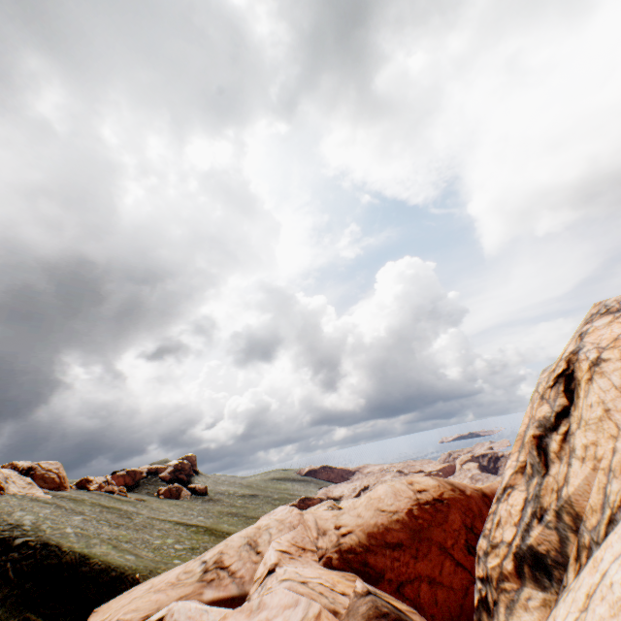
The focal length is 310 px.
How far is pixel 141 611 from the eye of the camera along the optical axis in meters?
14.6

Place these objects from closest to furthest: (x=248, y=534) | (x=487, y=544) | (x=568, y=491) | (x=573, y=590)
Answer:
(x=573, y=590)
(x=568, y=491)
(x=487, y=544)
(x=248, y=534)

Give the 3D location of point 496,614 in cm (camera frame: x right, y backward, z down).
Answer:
(604, -1009, 988)

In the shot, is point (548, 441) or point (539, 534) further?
point (548, 441)

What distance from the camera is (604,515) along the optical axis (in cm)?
780

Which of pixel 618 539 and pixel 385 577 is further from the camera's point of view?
pixel 385 577

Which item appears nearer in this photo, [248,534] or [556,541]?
[556,541]

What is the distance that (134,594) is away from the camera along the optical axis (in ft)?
57.7

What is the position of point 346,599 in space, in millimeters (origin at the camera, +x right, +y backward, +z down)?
(1501, -12812, 11912)

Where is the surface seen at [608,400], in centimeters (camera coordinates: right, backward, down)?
(840, -874, 253)

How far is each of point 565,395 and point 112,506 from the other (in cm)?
7369

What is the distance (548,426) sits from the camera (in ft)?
35.5

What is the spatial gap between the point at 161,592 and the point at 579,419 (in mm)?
19953

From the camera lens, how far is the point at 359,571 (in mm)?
15406

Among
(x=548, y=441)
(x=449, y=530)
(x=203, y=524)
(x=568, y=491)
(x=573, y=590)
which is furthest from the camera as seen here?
(x=203, y=524)

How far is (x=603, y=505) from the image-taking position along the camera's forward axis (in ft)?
26.1

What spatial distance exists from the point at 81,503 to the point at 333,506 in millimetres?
49441

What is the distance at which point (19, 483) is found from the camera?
5422 centimetres

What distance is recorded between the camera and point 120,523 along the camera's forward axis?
167ft

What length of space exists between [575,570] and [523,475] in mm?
3455

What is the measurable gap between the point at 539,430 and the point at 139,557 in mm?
36321

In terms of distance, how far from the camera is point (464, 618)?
14445 mm

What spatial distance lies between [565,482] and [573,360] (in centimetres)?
408
